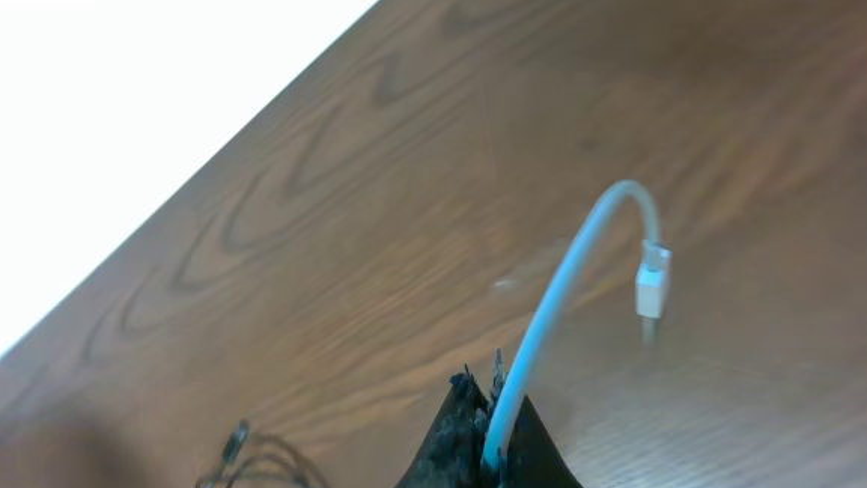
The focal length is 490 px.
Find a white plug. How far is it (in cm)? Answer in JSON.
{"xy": [652, 280], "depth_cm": 33.6}
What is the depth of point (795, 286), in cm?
30.6
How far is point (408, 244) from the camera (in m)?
0.433
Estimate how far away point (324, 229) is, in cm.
47.7
